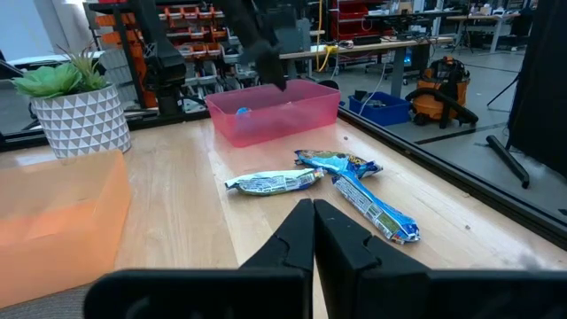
[request] Which one is less deep in the scene, pixel (62, 271) or pixel (39, 41)?
[reply] pixel (62, 271)
[request] How far back from the lens is pixel (80, 260)? Answer in m. Number only.
[reply] 0.261
[request] i need the depth for pixel (451, 239)
Answer in m. Number only.
[reply] 0.302
